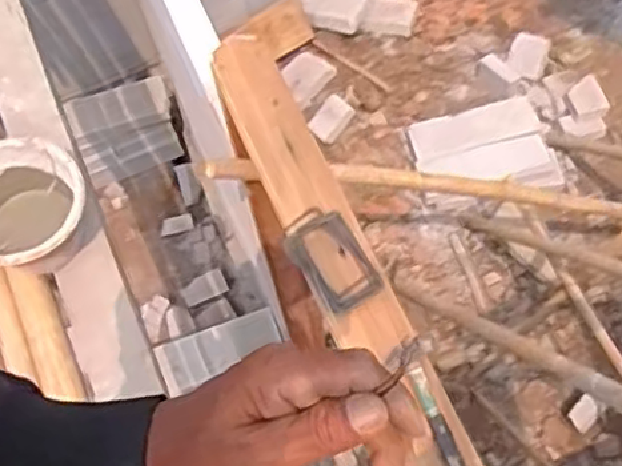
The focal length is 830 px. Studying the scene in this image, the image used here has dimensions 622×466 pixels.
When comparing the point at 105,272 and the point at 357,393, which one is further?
the point at 105,272

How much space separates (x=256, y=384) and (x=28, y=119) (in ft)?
5.001

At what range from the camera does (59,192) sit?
1.469m

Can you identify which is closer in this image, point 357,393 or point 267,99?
point 357,393

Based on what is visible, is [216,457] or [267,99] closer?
[216,457]

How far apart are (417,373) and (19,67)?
3.821ft

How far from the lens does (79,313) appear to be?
1.586 metres

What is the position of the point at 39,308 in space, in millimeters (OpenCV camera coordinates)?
(-513, 144, 1573)

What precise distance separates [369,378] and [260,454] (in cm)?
5.9

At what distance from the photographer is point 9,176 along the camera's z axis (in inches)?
59.75

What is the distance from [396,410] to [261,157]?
97.3 cm

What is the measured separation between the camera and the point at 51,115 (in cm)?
176.1

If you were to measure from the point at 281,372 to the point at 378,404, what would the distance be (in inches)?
1.83

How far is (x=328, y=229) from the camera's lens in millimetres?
1231

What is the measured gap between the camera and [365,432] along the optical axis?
369 millimetres

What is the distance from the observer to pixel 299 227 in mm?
1239

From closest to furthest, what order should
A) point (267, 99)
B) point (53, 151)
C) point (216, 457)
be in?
point (216, 457) < point (267, 99) < point (53, 151)

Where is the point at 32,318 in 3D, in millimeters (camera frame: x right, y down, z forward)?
(-525, 164, 1569)

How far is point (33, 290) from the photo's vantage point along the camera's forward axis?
1.549 meters

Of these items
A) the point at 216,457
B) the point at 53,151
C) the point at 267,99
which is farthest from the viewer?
the point at 53,151

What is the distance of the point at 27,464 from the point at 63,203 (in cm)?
112.8

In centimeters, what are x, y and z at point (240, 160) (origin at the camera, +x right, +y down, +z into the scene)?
(-13.4, -13.6, 157.7)

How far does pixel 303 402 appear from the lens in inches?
14.97
